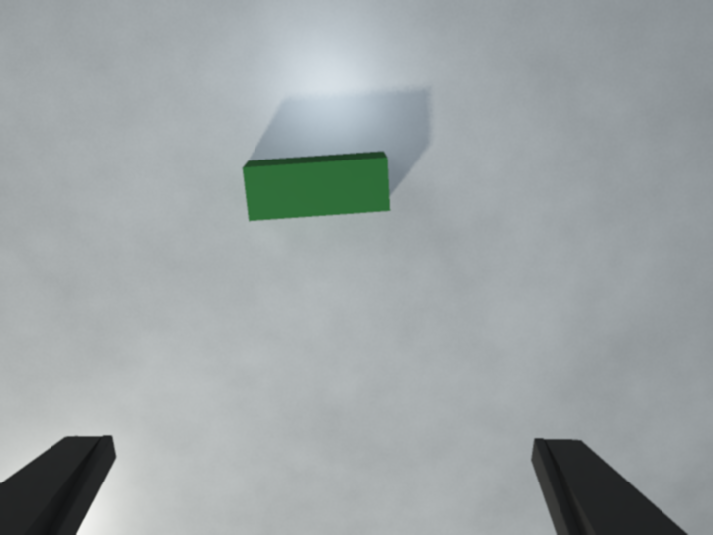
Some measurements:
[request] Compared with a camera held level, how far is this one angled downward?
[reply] 72 degrees
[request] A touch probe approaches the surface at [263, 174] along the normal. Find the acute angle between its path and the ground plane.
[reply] 90 degrees
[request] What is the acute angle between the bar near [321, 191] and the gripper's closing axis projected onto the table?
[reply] 4 degrees
